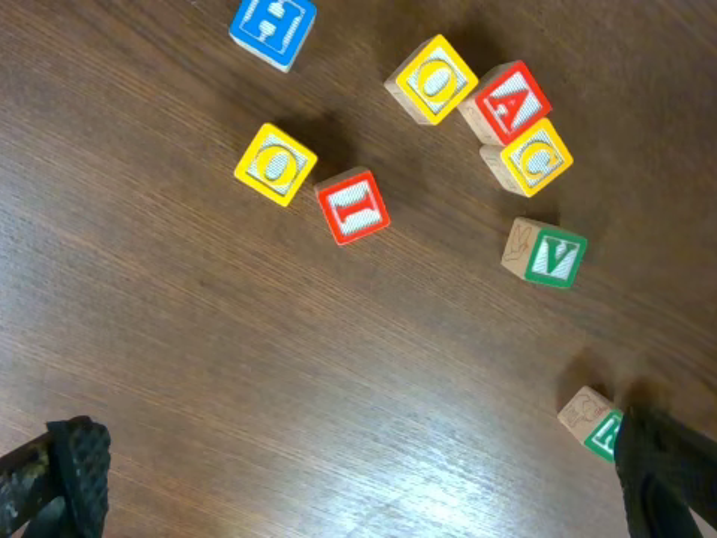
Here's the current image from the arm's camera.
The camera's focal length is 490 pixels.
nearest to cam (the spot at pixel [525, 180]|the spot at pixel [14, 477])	spot at pixel [14, 477]
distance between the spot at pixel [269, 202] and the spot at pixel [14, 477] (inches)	8.4
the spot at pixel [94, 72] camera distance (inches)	9.5
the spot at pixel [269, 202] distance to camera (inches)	10.6
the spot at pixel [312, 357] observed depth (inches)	11.8
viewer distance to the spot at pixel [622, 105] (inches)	11.0
